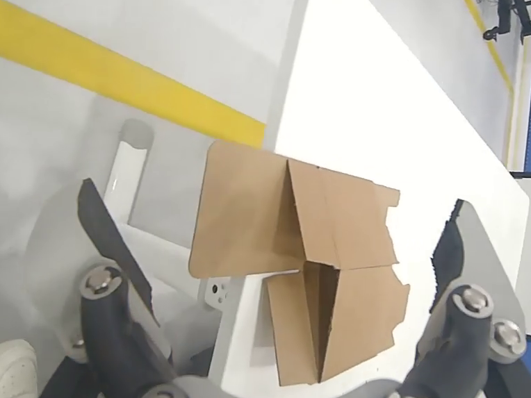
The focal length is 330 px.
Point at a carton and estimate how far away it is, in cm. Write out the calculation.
Position in the image: (270, 212)
Edge pixels: (280, 384), (317, 167)
Size in the image = √((317 - 280)² + (384 - 167)²) = 220 px
True size ≈ 14.7 cm
Depth = focal length · true size / size in the image = 330 · 14.7 / 220 = 22.1 cm
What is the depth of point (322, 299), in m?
0.24
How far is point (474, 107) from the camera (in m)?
2.37
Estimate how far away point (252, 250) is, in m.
0.21
